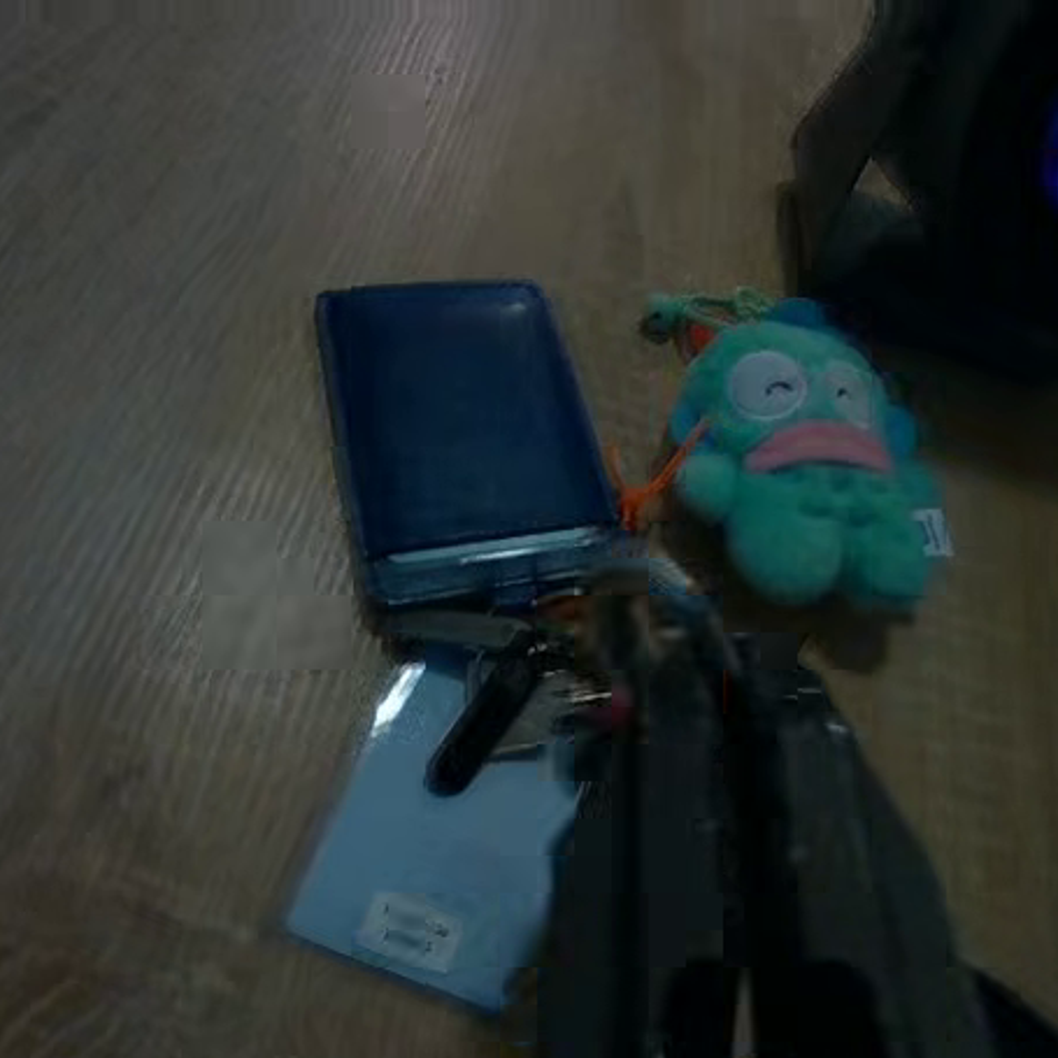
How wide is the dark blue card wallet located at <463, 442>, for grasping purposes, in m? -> Something like 0.070 meters.
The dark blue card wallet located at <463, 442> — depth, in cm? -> Somewhere near 24.8 centimeters.
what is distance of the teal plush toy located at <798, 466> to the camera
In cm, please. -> 26.0 centimeters from the camera.
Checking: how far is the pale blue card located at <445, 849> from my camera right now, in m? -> Close to 0.212 meters.
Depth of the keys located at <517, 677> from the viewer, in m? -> That's 0.226 meters.
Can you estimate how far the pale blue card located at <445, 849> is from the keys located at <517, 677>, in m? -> About 0.043 meters, straight-line.
